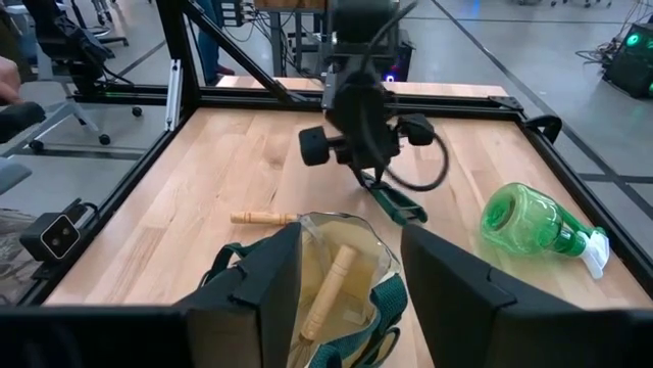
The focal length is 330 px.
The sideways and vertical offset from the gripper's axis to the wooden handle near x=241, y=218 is 13 cm left and 15 cm down.
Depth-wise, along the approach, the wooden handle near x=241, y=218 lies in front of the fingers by 32 cm.
